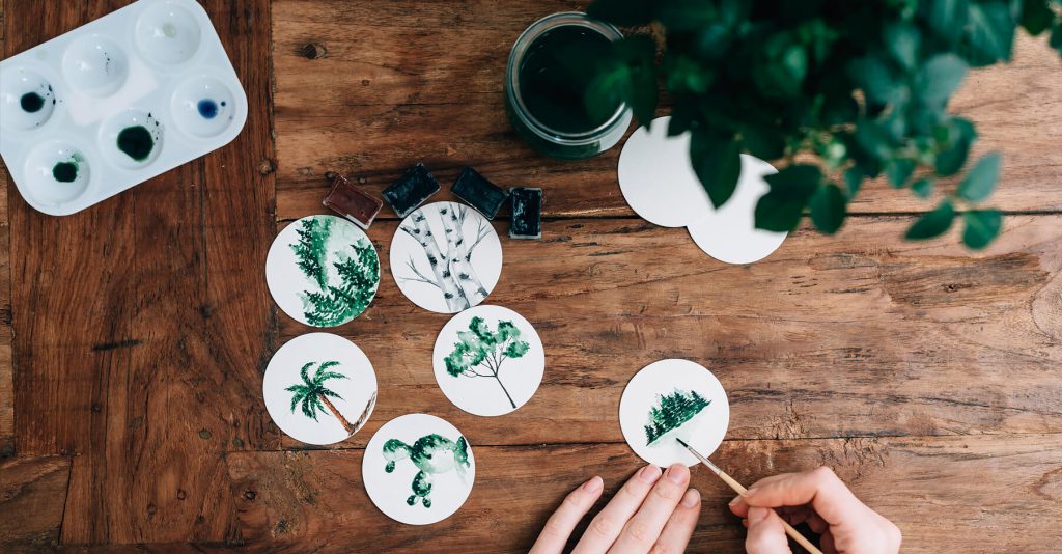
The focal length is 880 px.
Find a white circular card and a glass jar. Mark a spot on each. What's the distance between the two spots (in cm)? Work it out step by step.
White circular card: at (488, 360), depth ≈ 55.2 cm
Glass jar: at (558, 95), depth ≈ 50.3 cm
Gap across the image ≈ 16.1 cm
Depth gap = 55.2 − 50.3 = 4.9 cm
Distance = √(gap across the image² + depth gap²) = √(16.1² + 4.9²) = 16.8 cm
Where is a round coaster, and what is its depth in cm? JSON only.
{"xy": [319, 388], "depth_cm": 55.1}
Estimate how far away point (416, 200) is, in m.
0.545
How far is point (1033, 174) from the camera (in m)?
0.565
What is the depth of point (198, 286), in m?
0.553
